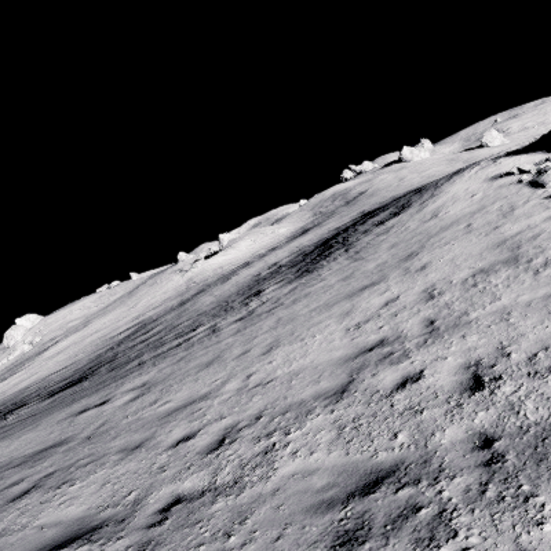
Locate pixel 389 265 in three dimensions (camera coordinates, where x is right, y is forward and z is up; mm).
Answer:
(3672, 14177, 291)

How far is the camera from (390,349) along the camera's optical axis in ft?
27.5

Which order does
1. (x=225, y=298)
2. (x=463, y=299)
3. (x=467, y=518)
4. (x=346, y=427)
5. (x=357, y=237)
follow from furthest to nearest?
(x=225, y=298), (x=357, y=237), (x=463, y=299), (x=346, y=427), (x=467, y=518)

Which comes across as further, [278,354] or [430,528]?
[278,354]

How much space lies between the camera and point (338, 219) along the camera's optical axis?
39074mm

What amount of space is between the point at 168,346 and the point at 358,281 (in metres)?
8.99

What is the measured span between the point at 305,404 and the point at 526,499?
158 inches

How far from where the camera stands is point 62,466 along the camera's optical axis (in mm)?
8949

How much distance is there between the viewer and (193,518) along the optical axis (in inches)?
212

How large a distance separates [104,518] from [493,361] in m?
6.13

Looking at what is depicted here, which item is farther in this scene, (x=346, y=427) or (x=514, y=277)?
(x=514, y=277)

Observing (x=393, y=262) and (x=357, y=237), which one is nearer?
(x=393, y=262)

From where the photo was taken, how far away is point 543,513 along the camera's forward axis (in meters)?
3.59

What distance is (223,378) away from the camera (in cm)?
1059

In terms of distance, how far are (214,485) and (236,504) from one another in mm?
775

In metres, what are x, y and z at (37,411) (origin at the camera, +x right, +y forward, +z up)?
(-9.52, 17.62, -5.50)

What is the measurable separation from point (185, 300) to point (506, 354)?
3064 centimetres

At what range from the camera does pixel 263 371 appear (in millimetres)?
9883

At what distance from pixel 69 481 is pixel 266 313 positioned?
8.71 metres

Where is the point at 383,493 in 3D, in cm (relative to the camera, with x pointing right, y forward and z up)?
(115, 458, -233)

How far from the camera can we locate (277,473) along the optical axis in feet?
19.0

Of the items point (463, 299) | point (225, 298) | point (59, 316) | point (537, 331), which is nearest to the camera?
point (537, 331)

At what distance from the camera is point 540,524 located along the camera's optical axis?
349cm
